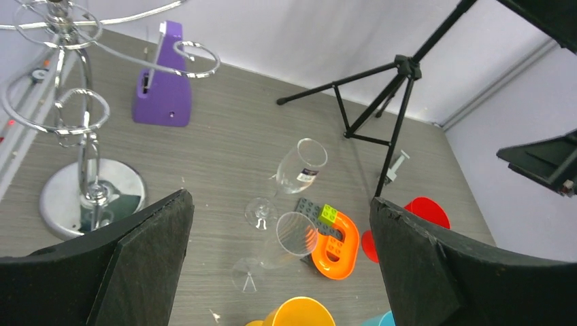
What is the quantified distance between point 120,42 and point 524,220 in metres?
1.144

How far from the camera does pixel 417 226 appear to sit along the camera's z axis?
98mm

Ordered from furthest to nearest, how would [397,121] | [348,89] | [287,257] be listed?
[348,89] → [397,121] → [287,257]

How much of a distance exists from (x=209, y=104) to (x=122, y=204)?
306mm

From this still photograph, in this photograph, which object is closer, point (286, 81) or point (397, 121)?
point (397, 121)

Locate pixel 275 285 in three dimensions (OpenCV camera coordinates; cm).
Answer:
(-2.2, 21.4, 51.5)

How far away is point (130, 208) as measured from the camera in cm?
47.5

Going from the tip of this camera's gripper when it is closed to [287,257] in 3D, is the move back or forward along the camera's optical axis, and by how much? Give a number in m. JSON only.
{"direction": "forward", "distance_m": 0.195}

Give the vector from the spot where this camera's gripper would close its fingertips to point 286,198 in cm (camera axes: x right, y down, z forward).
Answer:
(0.0, 5.6, 47.7)

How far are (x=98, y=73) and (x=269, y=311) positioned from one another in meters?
0.580

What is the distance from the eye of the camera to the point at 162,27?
46.9 cm

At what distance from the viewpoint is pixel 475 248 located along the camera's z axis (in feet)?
0.255

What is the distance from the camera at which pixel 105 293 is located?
75mm

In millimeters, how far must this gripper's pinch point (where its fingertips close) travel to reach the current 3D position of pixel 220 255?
399

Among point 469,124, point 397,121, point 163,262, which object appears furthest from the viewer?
point 469,124

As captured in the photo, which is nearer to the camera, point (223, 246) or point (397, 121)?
point (223, 246)

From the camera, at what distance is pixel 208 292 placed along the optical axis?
1.529 feet

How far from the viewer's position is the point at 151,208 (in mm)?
115

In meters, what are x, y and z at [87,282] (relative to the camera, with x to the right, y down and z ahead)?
(-0.047, 0.028, 0.069)

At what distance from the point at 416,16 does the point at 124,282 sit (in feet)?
2.811

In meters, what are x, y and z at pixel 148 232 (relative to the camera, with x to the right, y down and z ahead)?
(-0.047, 0.023, 0.099)

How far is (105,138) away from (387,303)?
0.627m

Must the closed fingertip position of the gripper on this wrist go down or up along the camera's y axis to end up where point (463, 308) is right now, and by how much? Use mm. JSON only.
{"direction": "down", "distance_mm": 17}

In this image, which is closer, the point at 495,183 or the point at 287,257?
the point at 287,257

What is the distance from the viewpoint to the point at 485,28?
0.782 metres

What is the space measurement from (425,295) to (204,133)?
596 mm

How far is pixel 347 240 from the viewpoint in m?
0.598
